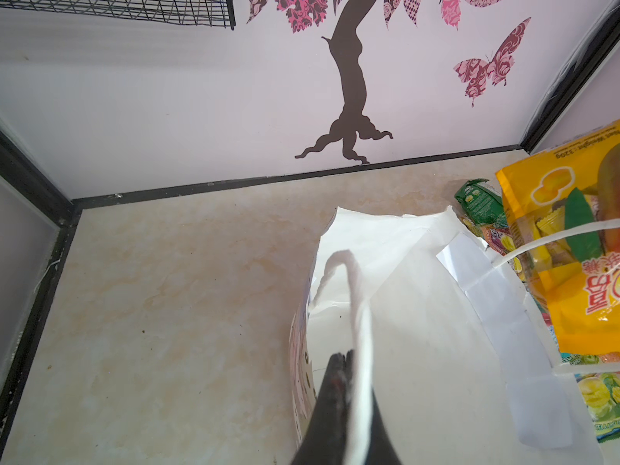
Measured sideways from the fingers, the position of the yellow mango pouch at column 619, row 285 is 20.3 centimeters to the right.
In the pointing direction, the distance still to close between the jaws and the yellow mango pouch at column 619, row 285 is 8.8 centimeters.
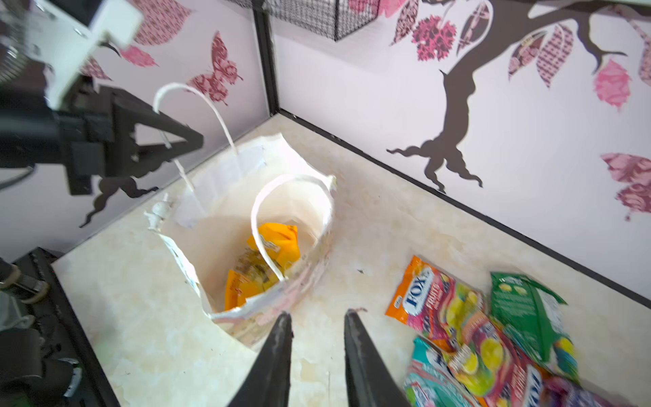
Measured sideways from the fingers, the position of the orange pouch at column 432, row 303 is 21.0 centimeters to the right.
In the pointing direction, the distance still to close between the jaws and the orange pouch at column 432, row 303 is 23.2 centimeters.
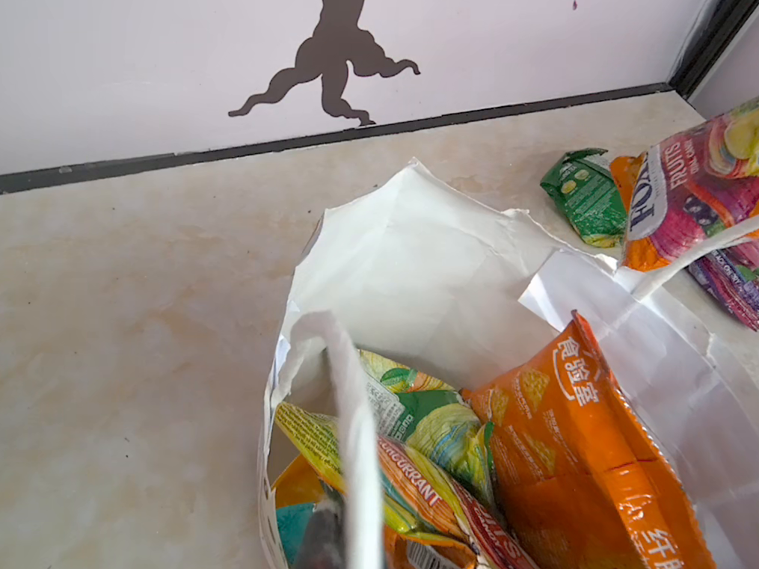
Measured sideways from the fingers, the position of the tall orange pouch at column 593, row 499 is 10.9 centimeters to the right.
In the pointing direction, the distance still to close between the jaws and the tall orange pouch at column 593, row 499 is 8.3 centimeters.
